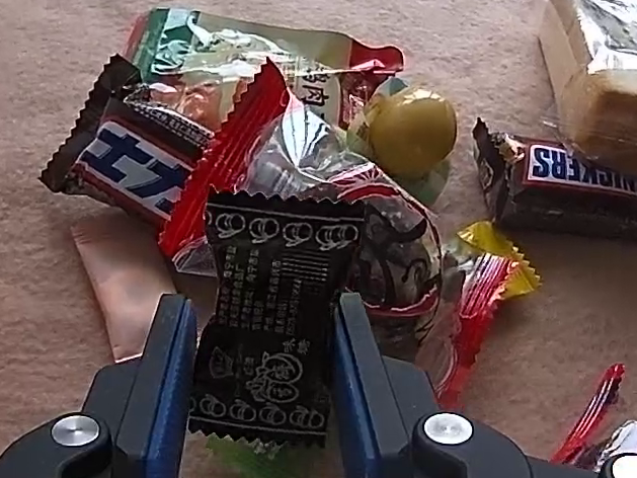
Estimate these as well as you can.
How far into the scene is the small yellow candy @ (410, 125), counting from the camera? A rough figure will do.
around 19 centimetres
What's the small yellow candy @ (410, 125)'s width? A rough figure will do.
around 3 centimetres
